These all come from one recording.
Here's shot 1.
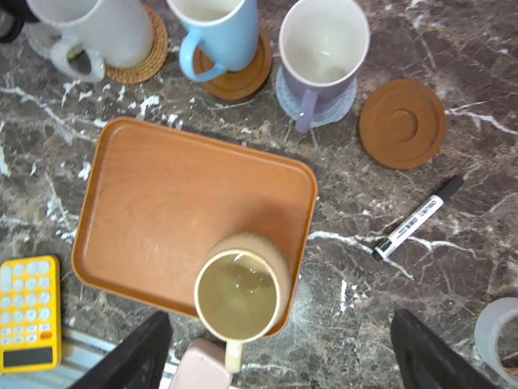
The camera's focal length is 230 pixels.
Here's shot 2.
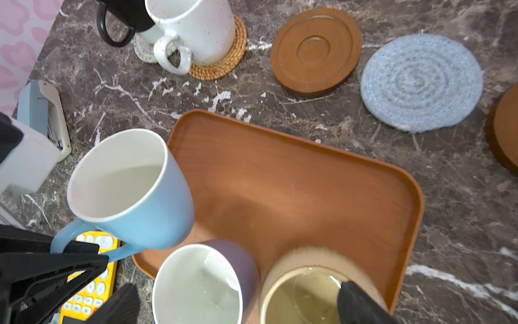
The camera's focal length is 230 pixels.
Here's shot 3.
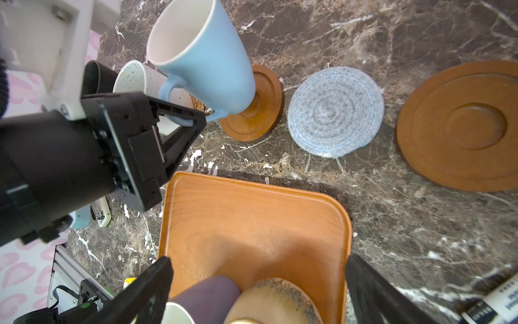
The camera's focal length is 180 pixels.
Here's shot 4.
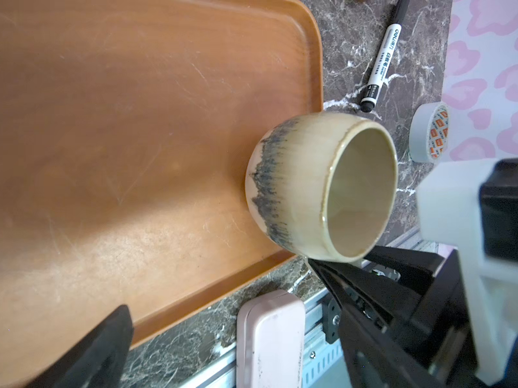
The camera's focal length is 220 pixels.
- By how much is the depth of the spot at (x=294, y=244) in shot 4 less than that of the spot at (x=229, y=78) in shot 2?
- 18.3 centimeters
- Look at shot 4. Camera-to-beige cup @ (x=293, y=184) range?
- 13.3 centimeters
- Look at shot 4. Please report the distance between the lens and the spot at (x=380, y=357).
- 7.5 centimeters
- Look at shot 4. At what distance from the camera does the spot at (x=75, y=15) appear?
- 10.8 centimeters
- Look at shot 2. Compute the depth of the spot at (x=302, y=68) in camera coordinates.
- 29.6 centimeters
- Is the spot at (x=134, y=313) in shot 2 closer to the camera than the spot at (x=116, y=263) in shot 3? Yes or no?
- yes
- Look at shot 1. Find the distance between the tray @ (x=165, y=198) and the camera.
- 33.6 centimeters
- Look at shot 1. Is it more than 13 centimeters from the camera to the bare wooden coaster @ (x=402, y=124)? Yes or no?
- yes
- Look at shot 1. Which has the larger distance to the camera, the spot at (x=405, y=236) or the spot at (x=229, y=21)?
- the spot at (x=405, y=236)
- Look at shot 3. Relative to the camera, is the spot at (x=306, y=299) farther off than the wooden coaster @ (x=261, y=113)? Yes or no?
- no
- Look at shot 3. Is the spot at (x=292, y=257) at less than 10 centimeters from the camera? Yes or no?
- no
